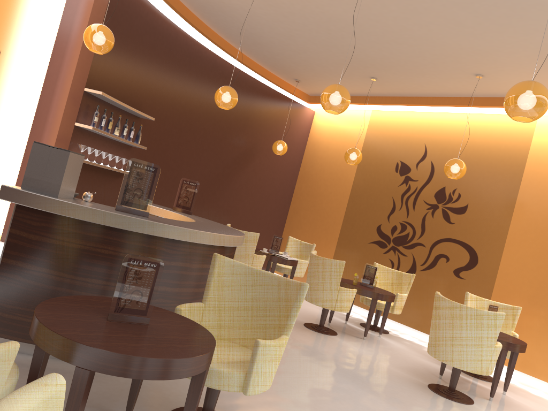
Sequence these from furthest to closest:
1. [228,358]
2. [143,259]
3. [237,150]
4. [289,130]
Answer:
[289,130] → [237,150] → [228,358] → [143,259]

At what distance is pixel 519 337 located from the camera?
22.5ft

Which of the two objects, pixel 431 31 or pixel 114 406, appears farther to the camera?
pixel 431 31

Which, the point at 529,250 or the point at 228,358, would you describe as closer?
the point at 228,358

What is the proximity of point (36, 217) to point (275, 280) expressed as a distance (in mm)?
1687

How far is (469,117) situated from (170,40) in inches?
200

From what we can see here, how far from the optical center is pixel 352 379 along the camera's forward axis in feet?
15.4

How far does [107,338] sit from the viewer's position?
2051mm

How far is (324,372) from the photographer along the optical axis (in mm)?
4668

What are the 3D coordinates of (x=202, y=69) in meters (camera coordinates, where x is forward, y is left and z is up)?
(8.08, 1.23, 2.31)

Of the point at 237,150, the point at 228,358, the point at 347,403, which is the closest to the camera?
the point at 228,358

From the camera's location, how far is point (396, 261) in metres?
8.48

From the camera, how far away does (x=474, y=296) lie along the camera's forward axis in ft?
21.8

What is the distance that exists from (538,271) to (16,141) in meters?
7.37

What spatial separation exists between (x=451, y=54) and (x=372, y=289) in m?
3.38

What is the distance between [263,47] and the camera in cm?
794

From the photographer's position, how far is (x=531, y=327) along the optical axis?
6784 mm

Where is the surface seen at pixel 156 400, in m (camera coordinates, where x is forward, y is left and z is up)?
(3.11, 0.77, -1.28)

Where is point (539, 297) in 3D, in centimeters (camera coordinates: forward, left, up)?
(679, -379, -131)

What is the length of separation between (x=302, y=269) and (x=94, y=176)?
13.4 ft

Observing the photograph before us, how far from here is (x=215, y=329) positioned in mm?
3227

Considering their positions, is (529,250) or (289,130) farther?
(289,130)

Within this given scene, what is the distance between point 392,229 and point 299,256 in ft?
6.08
